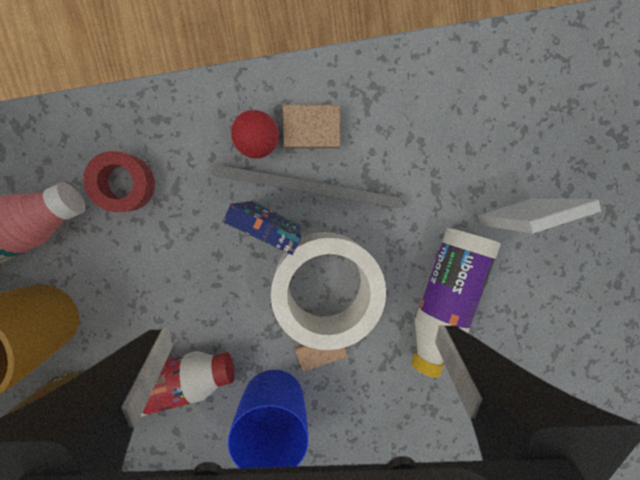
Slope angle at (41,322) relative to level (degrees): 86°
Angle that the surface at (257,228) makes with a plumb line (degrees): 90°
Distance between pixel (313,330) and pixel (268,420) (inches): 5.2 inches
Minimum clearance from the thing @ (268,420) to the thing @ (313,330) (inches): 2.0 inches
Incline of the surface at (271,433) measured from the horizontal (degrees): 85°
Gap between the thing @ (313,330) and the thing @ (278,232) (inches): 0.2 inches
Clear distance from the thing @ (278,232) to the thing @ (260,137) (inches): 1.6 inches
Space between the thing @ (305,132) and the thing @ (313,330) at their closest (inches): 3.3 inches
